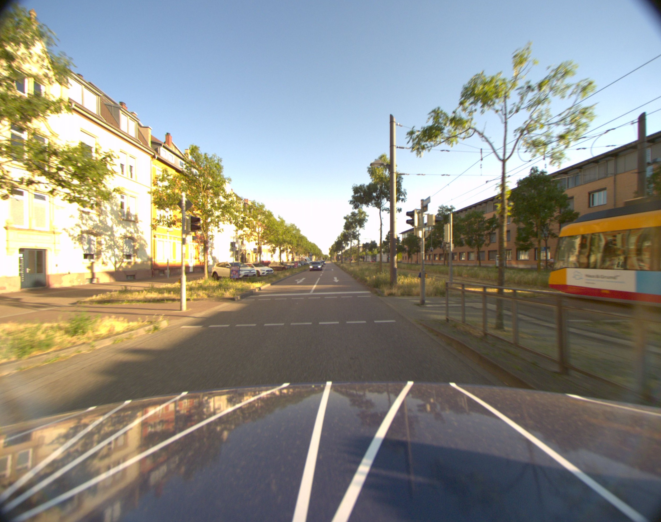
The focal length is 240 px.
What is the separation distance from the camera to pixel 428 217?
8.02 meters

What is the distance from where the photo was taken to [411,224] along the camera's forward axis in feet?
25.6

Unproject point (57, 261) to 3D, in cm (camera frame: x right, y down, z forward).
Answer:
(-1698, 4, 1489)

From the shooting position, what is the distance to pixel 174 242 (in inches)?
1030

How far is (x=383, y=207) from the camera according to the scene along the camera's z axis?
54.5 ft

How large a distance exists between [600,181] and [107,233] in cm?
5175

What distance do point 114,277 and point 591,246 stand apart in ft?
92.9

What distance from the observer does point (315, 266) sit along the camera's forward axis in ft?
119

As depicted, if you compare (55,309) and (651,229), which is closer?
(651,229)

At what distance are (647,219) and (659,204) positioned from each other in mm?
504

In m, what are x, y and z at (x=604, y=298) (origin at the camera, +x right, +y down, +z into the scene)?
(9.13, 1.23, 8.03)

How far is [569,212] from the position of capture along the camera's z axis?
27.4 metres

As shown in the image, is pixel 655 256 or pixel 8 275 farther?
pixel 8 275

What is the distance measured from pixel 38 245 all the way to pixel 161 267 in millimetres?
10476

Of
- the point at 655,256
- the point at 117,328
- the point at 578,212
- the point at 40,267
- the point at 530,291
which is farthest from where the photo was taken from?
the point at 578,212

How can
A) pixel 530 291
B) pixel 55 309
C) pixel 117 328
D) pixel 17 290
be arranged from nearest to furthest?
1. pixel 117 328
2. pixel 55 309
3. pixel 530 291
4. pixel 17 290

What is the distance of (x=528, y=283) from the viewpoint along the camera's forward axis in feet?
47.9

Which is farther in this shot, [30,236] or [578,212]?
[578,212]

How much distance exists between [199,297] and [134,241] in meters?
16.3

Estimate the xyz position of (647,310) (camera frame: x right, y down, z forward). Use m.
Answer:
(9.48, 1.48, 7.20)

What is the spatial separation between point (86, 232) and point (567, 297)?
28092 mm

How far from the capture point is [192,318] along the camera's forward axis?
7425 mm

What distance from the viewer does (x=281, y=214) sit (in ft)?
139
